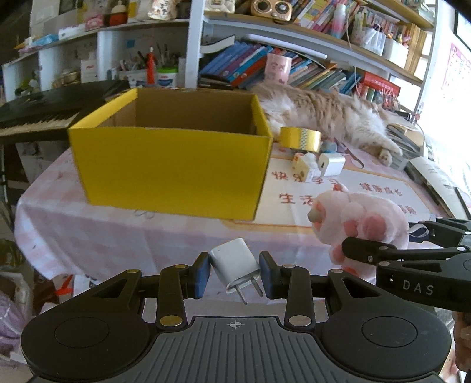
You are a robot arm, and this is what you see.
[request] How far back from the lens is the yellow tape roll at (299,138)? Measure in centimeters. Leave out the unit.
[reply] 39.6
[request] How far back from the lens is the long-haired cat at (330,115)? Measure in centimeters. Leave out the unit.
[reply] 53.9
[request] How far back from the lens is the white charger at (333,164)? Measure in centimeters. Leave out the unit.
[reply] 37.9
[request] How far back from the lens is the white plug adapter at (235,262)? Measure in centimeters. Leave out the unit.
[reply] 13.3
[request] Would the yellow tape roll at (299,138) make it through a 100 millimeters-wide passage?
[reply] Yep
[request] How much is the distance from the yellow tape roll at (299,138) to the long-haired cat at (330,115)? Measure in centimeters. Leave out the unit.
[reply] 23.4
